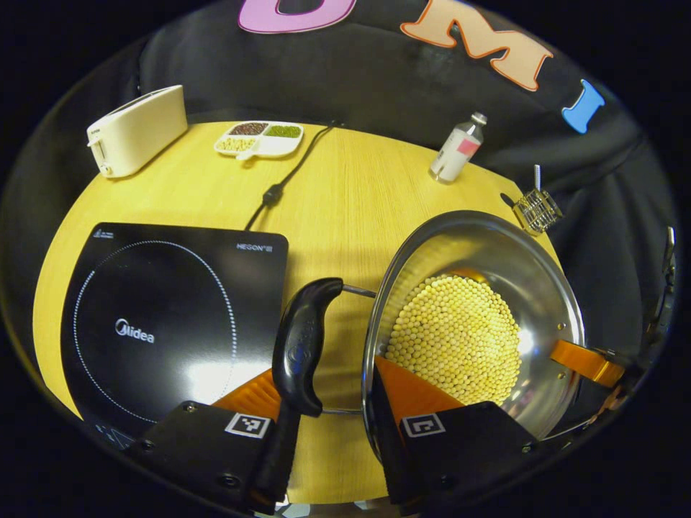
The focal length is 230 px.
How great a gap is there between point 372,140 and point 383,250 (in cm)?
36.4

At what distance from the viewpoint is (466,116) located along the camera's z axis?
0.433 meters

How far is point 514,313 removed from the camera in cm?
20.2

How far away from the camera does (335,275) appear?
263 millimetres

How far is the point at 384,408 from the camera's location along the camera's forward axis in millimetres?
78

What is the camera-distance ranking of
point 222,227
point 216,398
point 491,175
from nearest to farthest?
point 216,398 → point 222,227 → point 491,175

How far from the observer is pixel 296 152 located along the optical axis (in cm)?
38.5

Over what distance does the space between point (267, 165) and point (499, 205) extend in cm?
51.1

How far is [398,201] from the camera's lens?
1.225ft

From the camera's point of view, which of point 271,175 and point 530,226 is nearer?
point 271,175

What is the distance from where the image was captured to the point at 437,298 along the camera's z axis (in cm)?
19.3

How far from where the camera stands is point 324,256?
0.900 ft

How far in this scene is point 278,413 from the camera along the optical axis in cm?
7.2

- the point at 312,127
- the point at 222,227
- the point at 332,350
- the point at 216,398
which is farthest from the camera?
the point at 312,127

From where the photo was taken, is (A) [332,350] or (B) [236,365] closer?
(B) [236,365]

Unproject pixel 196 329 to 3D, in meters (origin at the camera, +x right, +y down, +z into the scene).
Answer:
(-0.119, 0.065, 0.149)

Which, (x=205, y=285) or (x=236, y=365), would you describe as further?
(x=205, y=285)

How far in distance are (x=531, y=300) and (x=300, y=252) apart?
0.279 m

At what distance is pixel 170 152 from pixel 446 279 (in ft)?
1.789

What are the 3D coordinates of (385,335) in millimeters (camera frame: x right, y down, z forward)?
(30, 65, 163)

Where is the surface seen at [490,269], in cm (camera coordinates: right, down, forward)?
(15.1, 1.2, 20.6)

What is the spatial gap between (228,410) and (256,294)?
0.414 ft

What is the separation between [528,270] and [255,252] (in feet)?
0.900
